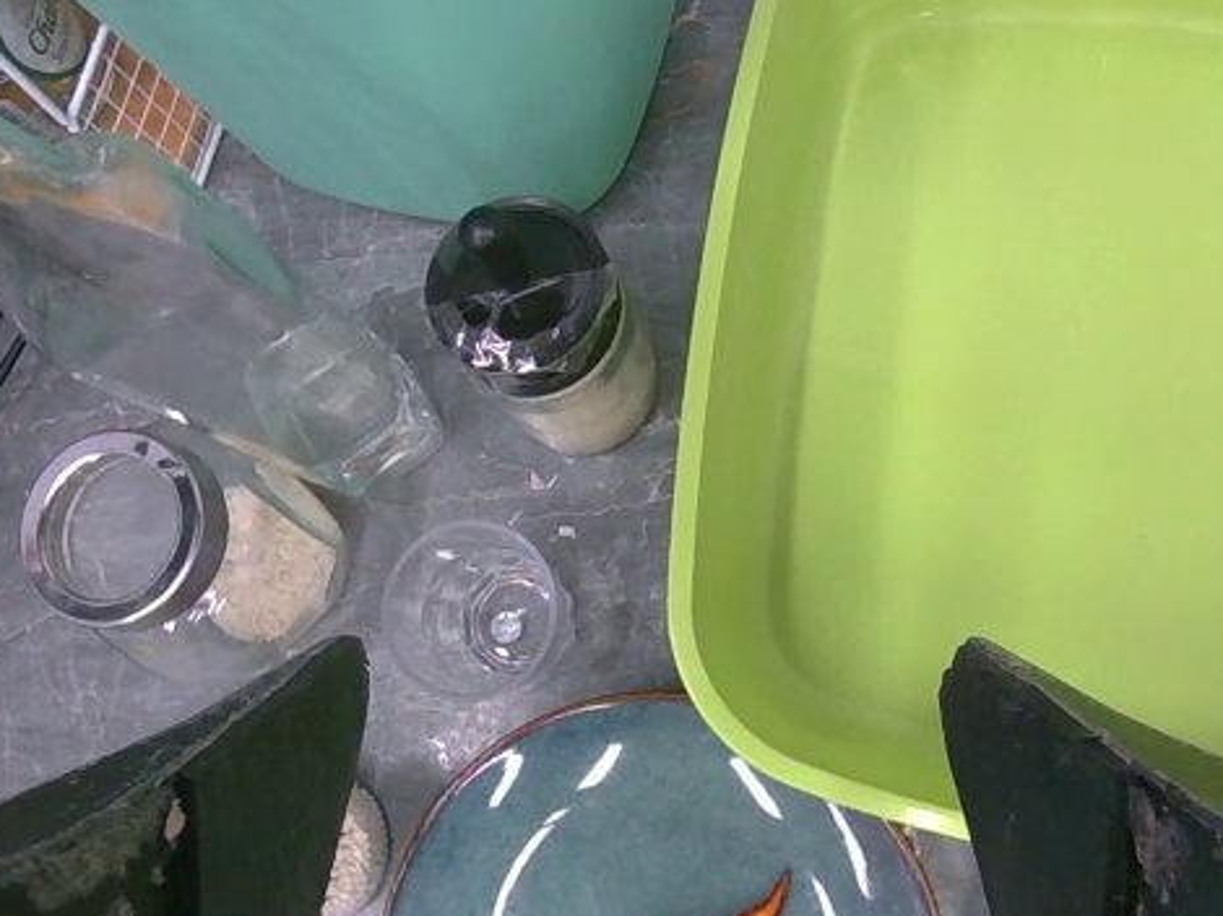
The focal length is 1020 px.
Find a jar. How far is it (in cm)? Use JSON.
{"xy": [175, 545], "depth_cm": 33.8}
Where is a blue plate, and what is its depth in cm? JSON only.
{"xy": [607, 836], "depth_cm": 39.8}
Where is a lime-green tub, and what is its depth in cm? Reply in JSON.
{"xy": [1094, 336], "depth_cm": 40.9}
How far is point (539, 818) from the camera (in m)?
0.398
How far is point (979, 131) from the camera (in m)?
0.427
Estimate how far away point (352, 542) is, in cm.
44.1
